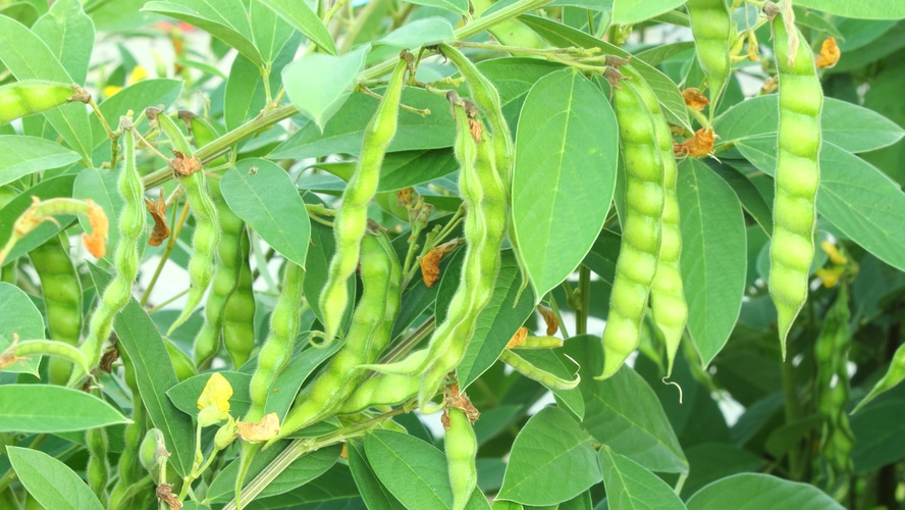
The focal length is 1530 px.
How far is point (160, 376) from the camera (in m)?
0.408
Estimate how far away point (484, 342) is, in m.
0.387
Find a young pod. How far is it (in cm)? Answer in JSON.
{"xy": [793, 175], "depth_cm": 37.6}
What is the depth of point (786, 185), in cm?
37.7
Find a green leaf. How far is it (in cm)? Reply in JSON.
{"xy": [562, 174], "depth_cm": 35.5}
